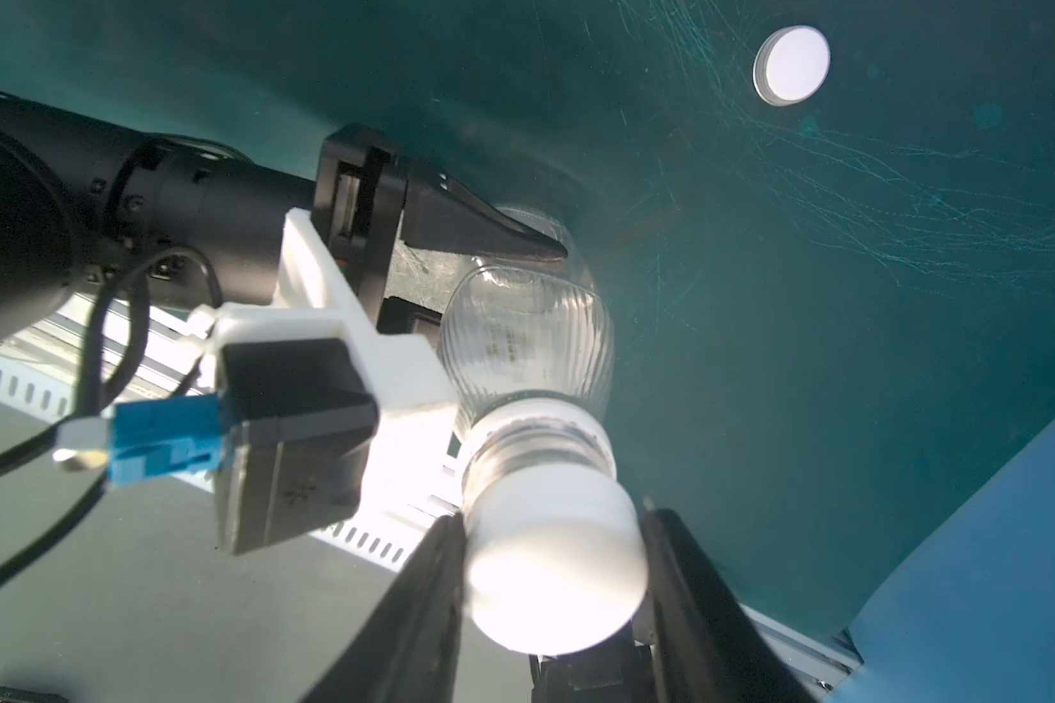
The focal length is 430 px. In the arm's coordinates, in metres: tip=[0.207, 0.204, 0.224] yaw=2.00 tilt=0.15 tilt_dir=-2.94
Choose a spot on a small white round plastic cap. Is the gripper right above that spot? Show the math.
Small white round plastic cap: at (556, 573)
Where the gripper would land: (542, 269)
Offset right in the picture ≈ -0.003 m
Offset up in the picture ≈ 0.003 m
Picture right, in the arm's axes = (cos(yaw), sin(yaw)) = (cos(2.00), sin(2.00)) = (-0.416, 0.909)
Picture up, in the arm's axes = (-sin(yaw), cos(yaw)) = (-0.909, -0.416)
Move = offset right · picture right + offset up · picture up = -0.003 · (-0.416, 0.909) + 0.003 · (-0.909, -0.416) = (-0.001, -0.004) m
Goal = tip + move = (0.207, 0.204) + (-0.001, -0.004) = (0.206, 0.200) m
Distance to move = √((-0.001)² + (-0.004)²) = 0.004 m
Lined up (within 0.02 m)? 0.004 < 0.02, so yes
